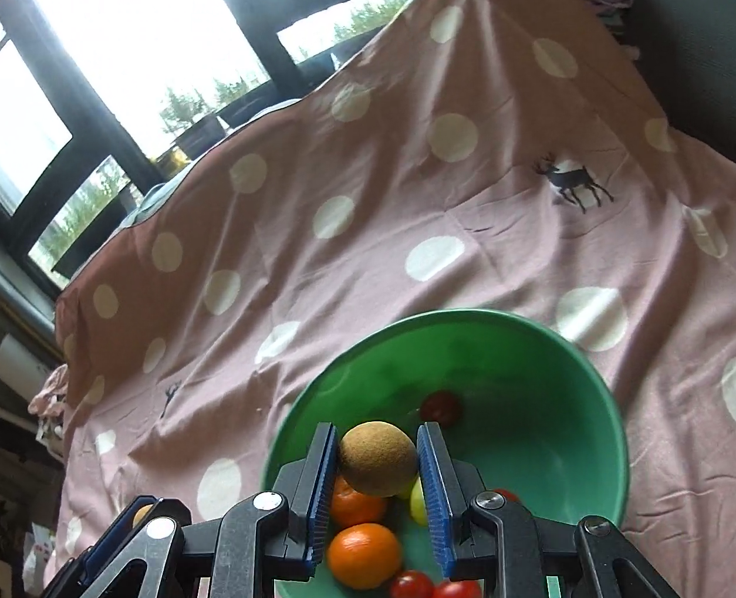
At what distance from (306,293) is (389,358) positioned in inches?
9.02

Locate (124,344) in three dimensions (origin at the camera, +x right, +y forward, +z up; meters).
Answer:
(-0.482, 0.592, -0.076)

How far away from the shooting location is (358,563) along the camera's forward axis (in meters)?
0.17

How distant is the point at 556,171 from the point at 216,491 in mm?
524

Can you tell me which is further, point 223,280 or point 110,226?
point 110,226

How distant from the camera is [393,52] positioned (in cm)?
48.0

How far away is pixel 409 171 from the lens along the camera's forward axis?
18.77 inches

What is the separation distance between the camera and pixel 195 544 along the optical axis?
63mm

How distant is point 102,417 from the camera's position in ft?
1.70

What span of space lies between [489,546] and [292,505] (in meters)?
0.05

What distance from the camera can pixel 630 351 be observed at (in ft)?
0.70

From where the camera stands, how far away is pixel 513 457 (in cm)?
20.8

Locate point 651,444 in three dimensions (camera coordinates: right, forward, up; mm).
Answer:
(186, 168, -89)

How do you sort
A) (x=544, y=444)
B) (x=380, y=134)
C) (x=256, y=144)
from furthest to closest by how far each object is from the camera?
(x=256, y=144), (x=380, y=134), (x=544, y=444)

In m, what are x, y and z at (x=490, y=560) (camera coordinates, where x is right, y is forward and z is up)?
(0.027, 0.060, -0.056)

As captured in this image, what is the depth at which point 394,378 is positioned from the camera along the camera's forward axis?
0.26m

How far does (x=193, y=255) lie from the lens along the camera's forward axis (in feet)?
1.86

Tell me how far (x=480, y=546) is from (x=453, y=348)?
0.18 metres

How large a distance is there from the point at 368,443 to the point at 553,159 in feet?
1.39

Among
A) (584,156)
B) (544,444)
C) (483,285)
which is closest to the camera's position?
(544,444)

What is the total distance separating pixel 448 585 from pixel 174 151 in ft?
4.72

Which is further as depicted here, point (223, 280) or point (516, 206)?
point (223, 280)

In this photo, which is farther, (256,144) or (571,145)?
(256,144)
